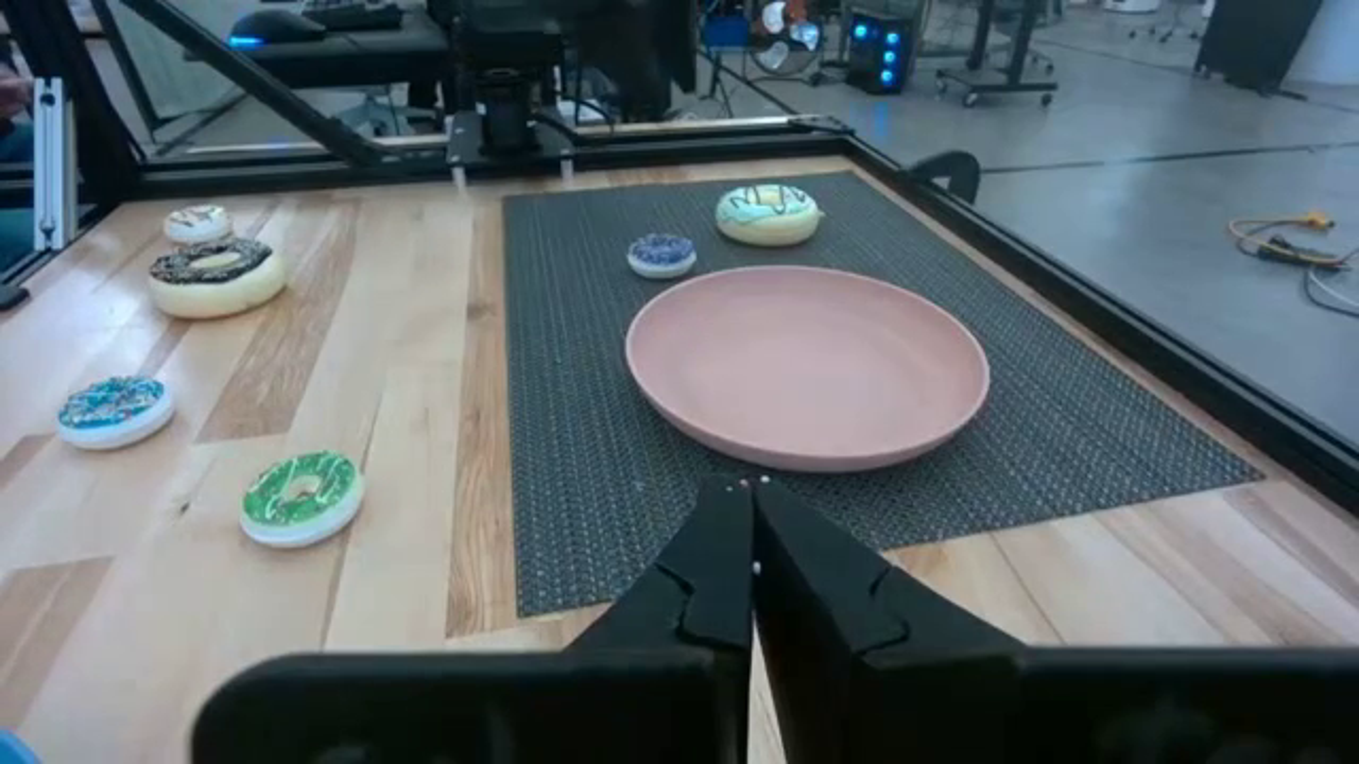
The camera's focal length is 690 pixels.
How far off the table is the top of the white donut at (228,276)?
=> 0.028 m.
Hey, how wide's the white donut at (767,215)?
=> 0.086 m.
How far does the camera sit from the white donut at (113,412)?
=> 0.346 m.
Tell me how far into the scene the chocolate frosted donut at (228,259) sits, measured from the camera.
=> 0.470 m.
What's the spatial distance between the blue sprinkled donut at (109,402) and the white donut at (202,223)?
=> 0.180 m.
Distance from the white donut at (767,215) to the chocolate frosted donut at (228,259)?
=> 0.391 m.
